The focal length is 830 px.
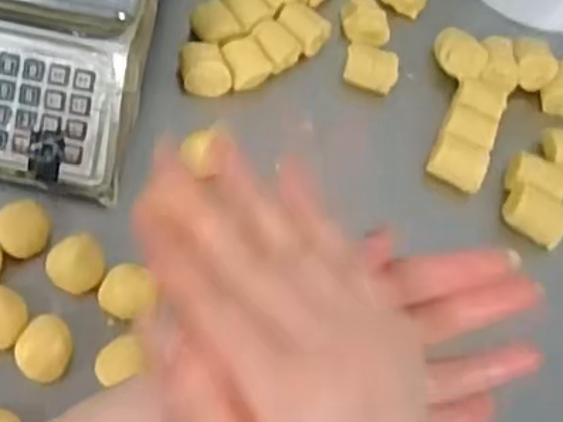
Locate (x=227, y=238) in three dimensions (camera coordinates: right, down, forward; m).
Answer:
(-0.020, 0.010, 0.305)

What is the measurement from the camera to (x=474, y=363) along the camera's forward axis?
0.368 meters

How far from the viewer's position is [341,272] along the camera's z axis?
0.316 metres

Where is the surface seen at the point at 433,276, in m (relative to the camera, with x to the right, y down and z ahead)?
(0.062, 0.026, 0.356)

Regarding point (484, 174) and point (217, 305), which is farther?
point (484, 174)

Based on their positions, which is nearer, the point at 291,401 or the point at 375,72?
the point at 291,401

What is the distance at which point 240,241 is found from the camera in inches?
12.06

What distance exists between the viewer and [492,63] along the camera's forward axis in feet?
2.469

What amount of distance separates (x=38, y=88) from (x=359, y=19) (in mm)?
310

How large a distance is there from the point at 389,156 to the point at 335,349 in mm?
452

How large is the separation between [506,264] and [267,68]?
0.410 metres

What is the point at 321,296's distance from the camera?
0.299m

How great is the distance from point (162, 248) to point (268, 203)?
1.86 inches

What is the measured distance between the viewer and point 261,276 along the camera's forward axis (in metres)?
0.298

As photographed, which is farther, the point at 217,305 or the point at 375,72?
the point at 375,72

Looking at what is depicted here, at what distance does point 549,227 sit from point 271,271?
455 millimetres

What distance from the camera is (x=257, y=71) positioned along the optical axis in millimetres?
719

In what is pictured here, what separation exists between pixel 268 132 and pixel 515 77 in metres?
0.231

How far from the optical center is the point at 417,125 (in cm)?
74.1

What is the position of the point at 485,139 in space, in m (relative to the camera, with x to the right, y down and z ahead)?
(0.172, -0.062, 0.719)

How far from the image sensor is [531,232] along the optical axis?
70.3cm
